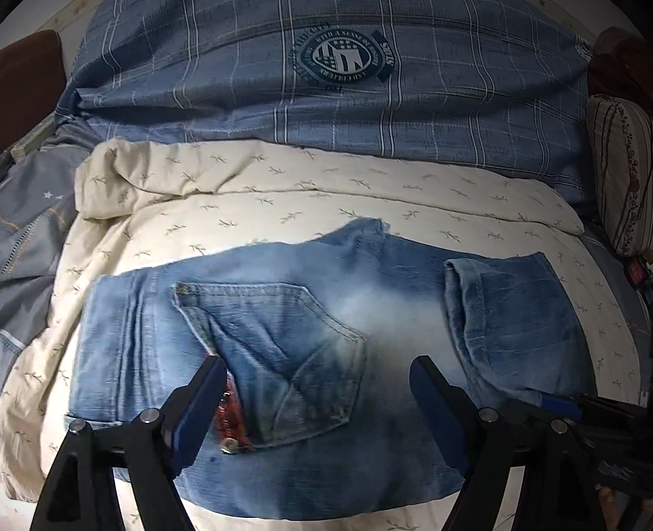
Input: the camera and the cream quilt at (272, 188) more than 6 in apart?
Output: Yes
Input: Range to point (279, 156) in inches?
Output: About 14.9 in
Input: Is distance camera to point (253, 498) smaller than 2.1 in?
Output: No
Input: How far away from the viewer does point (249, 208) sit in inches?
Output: About 12.6 in
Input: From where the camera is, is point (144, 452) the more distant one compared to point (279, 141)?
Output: No
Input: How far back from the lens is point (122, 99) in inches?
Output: About 11.4 in
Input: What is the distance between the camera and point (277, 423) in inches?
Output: About 5.5 in
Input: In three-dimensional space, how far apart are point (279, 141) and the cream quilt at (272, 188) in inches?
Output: About 3.8 in
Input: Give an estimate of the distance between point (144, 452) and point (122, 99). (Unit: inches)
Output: About 19.2 in
